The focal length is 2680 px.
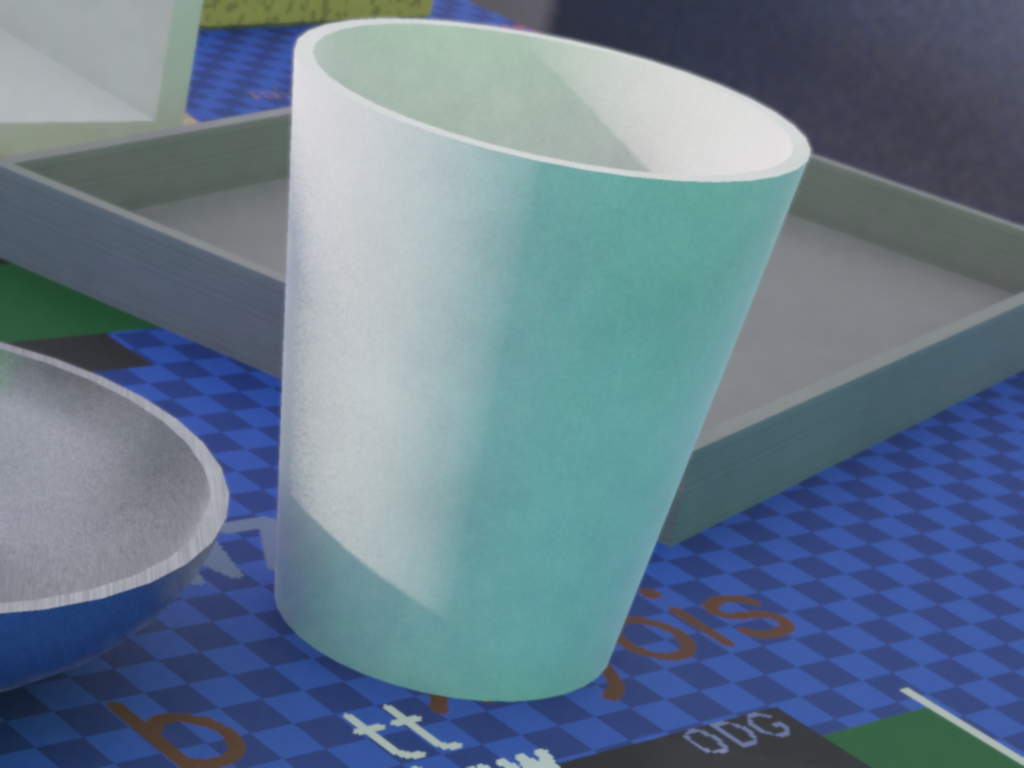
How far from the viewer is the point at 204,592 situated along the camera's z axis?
47.6 cm

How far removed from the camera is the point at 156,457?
0.464 m

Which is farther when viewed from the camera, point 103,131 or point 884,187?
point 884,187

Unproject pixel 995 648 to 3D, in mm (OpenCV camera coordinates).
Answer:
(94, 52, 523)

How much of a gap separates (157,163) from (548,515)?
253mm

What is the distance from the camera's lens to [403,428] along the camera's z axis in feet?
1.432

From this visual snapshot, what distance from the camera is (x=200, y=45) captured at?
0.841 metres

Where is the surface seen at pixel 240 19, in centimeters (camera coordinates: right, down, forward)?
(-8.8, -11.8, 86.8)

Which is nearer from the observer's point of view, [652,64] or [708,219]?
[708,219]

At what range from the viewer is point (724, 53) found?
106.5cm

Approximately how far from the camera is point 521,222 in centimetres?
41.6

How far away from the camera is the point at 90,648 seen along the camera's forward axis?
0.405m

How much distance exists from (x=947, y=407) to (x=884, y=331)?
0.044m

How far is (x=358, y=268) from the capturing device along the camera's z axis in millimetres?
431

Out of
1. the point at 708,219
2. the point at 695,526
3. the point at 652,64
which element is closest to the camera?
the point at 708,219

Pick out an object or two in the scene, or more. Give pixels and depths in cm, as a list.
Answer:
- cup [501, 339]: 42.5 cm

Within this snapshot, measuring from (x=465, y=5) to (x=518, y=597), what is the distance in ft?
1.813

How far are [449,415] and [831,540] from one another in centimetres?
15.0
